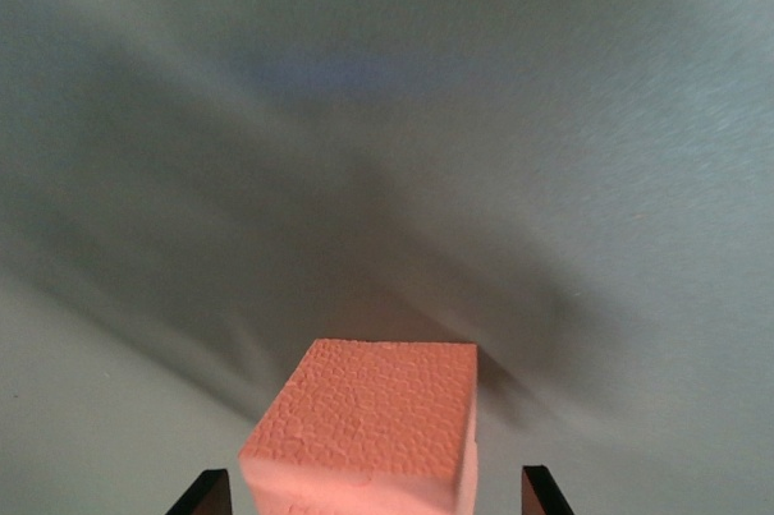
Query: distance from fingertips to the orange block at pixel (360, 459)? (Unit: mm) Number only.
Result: 43
